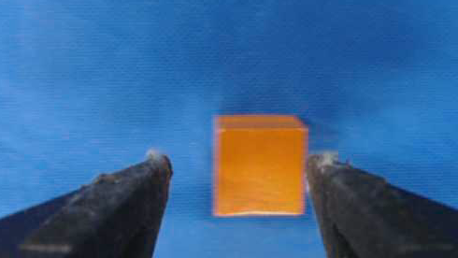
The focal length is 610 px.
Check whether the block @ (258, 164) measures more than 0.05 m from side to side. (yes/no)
no
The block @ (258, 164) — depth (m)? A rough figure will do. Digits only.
0.17
